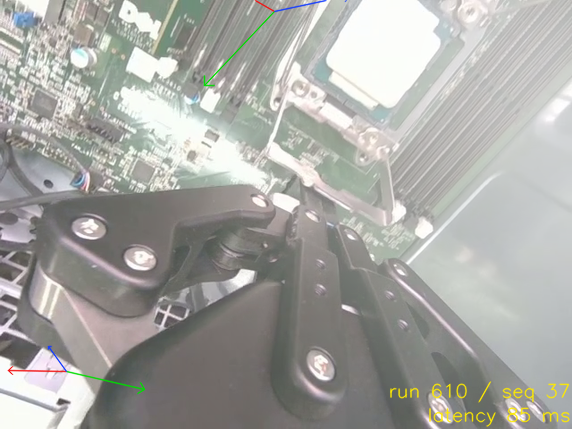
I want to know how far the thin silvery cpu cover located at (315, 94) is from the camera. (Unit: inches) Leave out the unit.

7.0

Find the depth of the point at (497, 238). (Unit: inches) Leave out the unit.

6.9

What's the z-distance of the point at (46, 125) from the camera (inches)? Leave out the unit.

7.4

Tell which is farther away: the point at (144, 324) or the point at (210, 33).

point at (210, 33)

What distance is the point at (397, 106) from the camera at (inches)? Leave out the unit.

7.1

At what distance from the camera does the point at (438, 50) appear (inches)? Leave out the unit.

6.6

